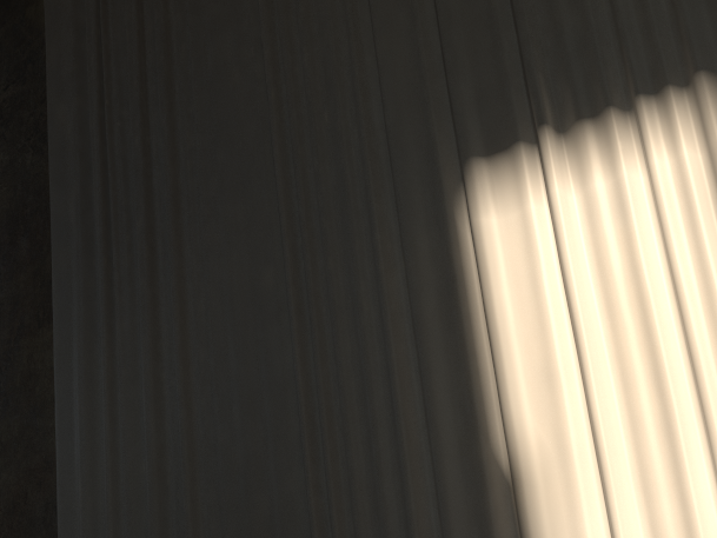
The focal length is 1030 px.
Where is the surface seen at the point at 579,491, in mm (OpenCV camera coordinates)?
(1329, 1335, 6107)

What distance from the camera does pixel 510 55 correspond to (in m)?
7.13

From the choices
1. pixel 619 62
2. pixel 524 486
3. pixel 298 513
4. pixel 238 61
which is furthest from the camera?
pixel 238 61

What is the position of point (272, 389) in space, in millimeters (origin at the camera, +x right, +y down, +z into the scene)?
(-631, 884, 7591)

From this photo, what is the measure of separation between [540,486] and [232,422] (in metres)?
2.56

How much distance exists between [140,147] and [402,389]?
11.3ft

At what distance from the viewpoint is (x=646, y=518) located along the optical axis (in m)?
5.90

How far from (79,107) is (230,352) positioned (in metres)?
3.10

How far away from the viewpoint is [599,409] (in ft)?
20.0

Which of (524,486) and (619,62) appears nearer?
(524,486)

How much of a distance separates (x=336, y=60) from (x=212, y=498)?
343 cm

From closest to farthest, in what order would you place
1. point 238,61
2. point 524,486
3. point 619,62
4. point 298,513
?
1. point 524,486
2. point 619,62
3. point 298,513
4. point 238,61

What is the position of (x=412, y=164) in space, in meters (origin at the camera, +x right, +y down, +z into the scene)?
(0.38, -0.74, 7.37)

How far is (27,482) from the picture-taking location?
9.11 meters

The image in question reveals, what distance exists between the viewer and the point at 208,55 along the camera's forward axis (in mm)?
8801

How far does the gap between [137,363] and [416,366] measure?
264 centimetres

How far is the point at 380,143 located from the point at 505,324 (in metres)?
1.80

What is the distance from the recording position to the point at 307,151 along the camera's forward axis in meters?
7.99

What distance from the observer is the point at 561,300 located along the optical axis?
6528mm

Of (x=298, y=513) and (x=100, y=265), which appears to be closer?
(x=298, y=513)

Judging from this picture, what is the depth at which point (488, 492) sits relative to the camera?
6.41 m

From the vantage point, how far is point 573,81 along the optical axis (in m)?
6.79

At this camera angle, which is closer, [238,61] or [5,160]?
[238,61]
